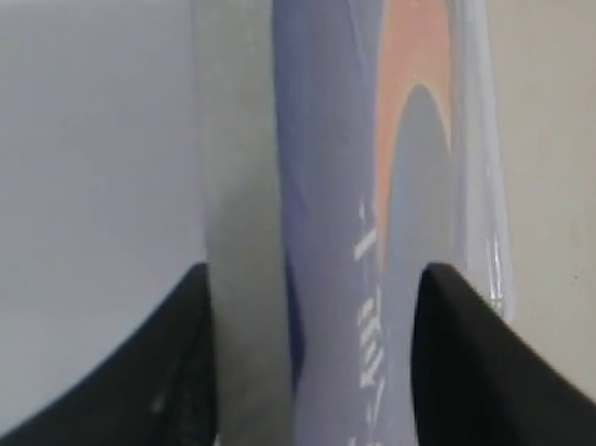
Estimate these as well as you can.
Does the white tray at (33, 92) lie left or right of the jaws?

left

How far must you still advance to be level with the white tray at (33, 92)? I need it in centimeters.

9.9 cm

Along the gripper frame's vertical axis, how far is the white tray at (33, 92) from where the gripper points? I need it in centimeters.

up: 0.6 cm

